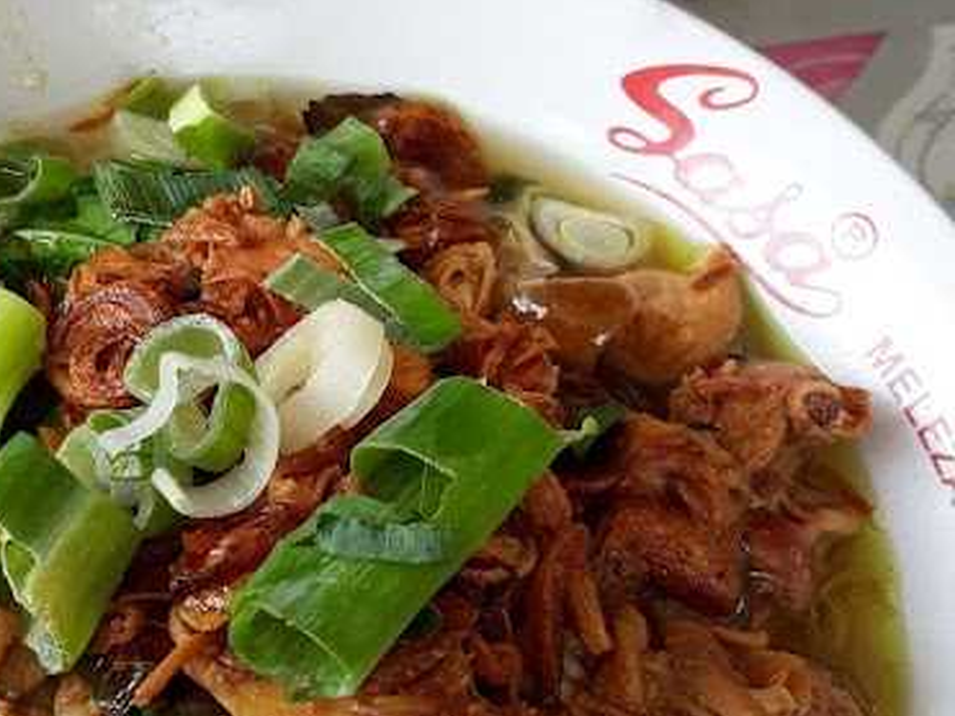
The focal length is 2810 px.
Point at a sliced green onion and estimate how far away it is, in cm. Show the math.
Location: (410, 482)
Endpoints: (261, 673), (518, 403)
Span in pixels = √((518 − 261)² + (673 − 403)²) = 373 px
Physical span ≈ 4.3 cm
Depth = focal length × physical span / span in pixels = 2810 × 4.3 / 373 = 32.4 cm
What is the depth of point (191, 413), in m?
0.341
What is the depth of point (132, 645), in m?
0.342
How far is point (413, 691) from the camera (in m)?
0.331
